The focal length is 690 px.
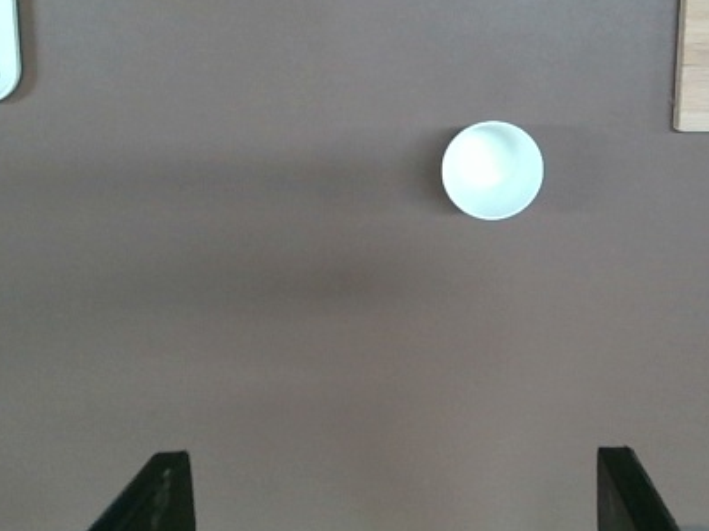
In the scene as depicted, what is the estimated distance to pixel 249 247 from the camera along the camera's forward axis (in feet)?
2.10

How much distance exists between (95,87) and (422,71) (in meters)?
0.28

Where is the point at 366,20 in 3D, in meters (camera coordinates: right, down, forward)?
(0.010, -0.207, 0.569)

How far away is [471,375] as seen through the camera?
64.8 centimetres

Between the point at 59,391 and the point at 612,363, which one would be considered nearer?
the point at 612,363

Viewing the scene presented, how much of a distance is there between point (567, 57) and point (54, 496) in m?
0.65

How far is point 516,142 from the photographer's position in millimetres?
539

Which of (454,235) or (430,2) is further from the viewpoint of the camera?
(454,235)

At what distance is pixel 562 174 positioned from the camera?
58.4 cm

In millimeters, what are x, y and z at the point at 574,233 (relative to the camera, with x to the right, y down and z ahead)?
(197, -28, 597)

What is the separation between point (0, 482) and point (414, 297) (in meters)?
0.46

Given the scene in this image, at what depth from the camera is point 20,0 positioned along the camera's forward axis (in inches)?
23.72

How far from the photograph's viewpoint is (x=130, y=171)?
2.077 feet

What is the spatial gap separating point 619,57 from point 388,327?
1.037 feet

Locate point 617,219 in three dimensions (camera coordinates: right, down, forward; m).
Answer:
(0.234, -0.041, 0.589)

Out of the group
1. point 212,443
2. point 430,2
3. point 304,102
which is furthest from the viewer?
point 212,443

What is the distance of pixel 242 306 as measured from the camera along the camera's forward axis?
2.155 feet

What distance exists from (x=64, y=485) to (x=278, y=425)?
227 millimetres

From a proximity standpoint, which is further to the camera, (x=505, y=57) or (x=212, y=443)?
(x=212, y=443)

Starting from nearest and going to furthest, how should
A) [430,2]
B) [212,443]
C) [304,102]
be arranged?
1. [430,2]
2. [304,102]
3. [212,443]

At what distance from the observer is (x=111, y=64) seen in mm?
608

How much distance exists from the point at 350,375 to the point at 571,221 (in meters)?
0.25

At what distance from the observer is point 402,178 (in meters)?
0.60
